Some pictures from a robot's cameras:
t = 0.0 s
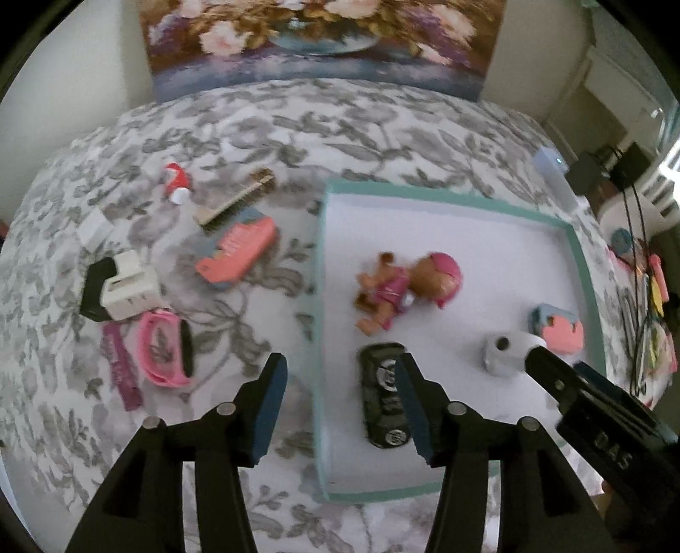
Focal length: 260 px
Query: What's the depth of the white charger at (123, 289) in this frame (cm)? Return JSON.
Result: {"answer_cm": 15.3}
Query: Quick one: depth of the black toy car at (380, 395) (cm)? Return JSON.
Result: {"answer_cm": 15.2}
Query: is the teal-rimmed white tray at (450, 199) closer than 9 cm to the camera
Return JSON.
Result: {"answer": false}
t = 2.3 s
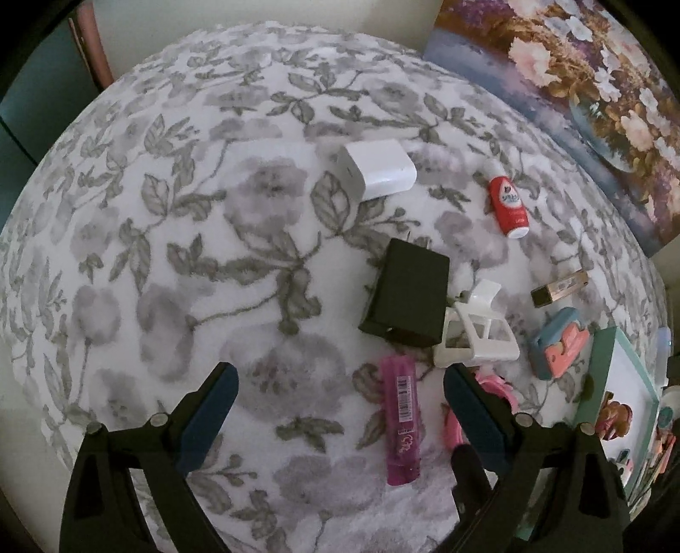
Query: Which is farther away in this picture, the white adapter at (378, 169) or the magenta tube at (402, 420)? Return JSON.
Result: {"answer": "white adapter"}
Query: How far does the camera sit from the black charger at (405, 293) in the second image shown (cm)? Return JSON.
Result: {"answer_cm": 13.2}
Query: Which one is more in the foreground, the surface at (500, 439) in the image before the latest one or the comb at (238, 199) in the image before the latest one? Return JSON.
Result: {"answer": "surface at (500, 439) in the image before the latest one"}
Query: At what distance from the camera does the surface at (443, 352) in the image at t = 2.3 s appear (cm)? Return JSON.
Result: {"answer_cm": 13.9}
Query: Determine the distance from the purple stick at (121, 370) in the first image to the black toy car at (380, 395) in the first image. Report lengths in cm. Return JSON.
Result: {"answer_cm": 20.8}
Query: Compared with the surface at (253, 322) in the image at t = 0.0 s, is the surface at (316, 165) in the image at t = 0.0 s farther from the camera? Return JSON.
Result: {"answer": true}
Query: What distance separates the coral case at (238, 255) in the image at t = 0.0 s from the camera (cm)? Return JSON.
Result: {"answer_cm": 18.6}
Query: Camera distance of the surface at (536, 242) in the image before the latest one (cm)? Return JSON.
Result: {"answer_cm": 23.1}
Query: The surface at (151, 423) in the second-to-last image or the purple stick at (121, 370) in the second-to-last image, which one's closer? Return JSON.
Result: {"answer": "surface at (151, 423) in the second-to-last image"}
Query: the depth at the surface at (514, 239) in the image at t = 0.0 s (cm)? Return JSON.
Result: {"answer_cm": 22.9}
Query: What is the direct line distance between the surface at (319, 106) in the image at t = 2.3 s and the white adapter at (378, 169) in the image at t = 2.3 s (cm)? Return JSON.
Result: {"answer_cm": 11.7}
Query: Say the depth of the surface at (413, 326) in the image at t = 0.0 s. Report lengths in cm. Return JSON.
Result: {"answer_cm": 19.2}
